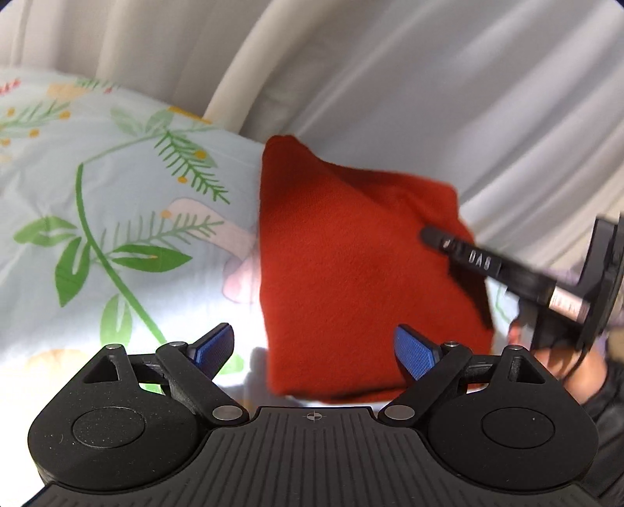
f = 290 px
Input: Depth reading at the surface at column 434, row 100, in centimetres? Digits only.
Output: 37.6
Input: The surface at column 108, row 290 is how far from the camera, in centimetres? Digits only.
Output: 15.6
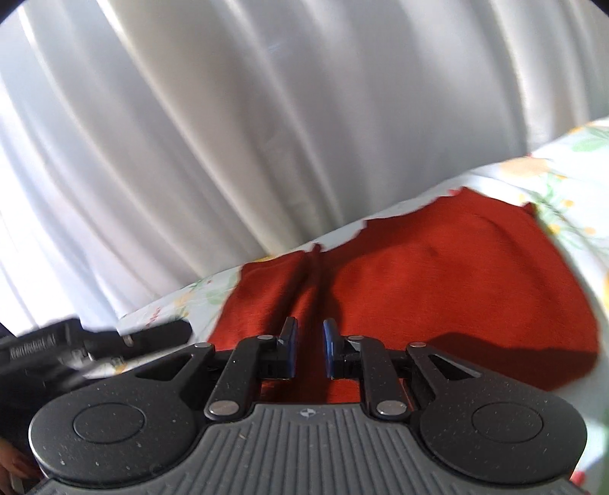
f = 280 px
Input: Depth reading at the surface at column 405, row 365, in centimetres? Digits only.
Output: 8.5
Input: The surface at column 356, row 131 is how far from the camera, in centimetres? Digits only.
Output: 37.6
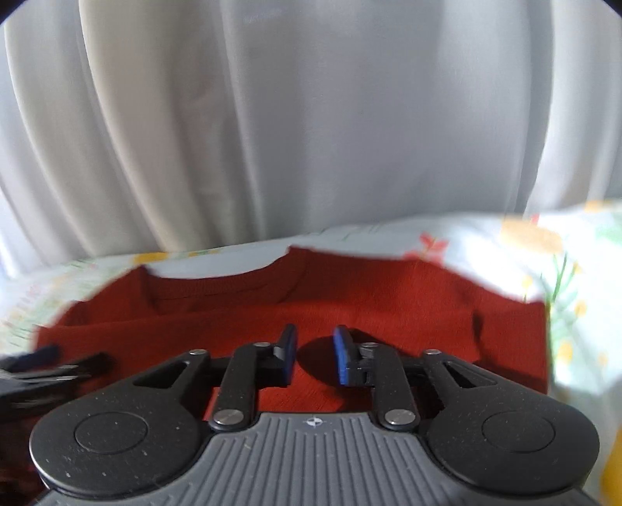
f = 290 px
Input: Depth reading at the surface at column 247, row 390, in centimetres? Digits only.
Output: 6.7
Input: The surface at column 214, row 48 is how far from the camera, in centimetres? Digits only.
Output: 22.0
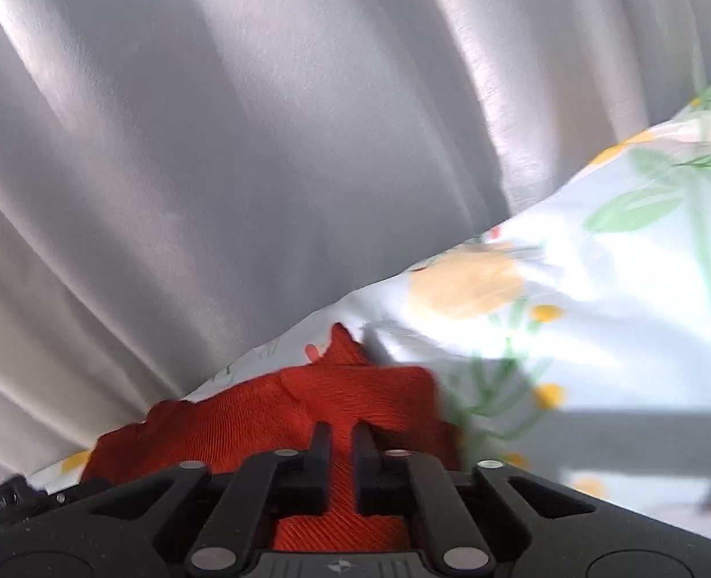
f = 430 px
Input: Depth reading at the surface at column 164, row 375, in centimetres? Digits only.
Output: 38.4
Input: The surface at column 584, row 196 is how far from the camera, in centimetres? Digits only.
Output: 21.4
